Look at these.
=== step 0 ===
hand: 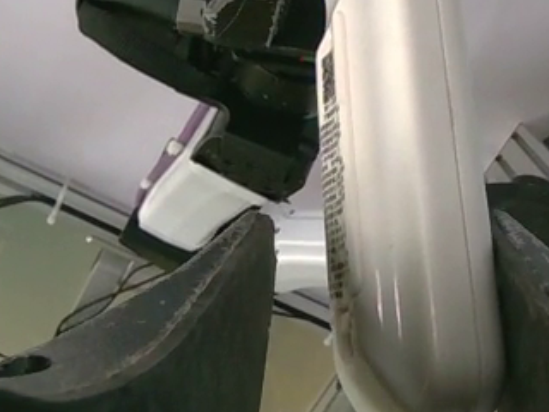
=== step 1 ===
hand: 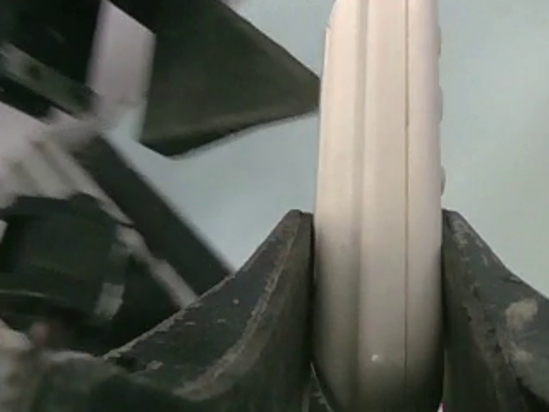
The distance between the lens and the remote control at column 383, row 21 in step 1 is 0.132 meters.
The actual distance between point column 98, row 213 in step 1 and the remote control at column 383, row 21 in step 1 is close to 0.384 meters.
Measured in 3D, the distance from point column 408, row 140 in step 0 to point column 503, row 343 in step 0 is 0.037 meters.
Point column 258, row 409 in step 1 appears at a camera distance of 0.076 meters.
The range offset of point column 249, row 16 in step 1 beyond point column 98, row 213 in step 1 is 0.248 meters.
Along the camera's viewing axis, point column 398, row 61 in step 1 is 0.130 meters out.
